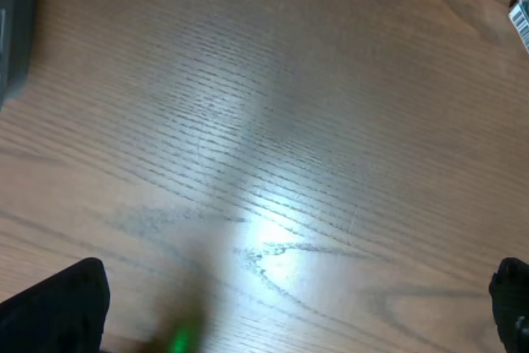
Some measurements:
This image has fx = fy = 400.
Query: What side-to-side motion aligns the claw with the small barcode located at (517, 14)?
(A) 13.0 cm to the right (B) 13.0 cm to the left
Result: (A)
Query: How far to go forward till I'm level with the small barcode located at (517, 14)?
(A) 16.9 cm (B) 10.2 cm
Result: (A)
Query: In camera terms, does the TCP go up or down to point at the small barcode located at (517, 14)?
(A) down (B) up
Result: (B)
